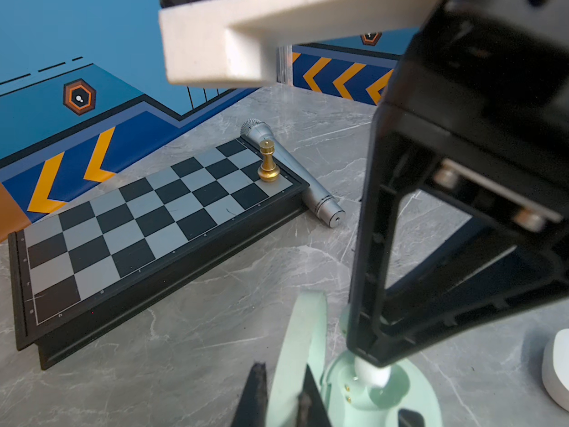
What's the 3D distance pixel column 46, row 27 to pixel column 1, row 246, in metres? about 0.266 m
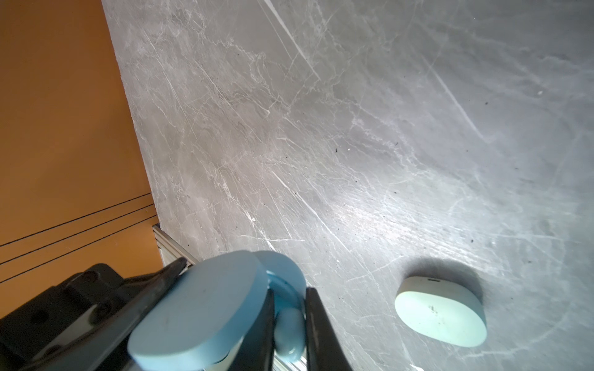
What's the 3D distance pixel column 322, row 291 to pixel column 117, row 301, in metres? about 0.217 m
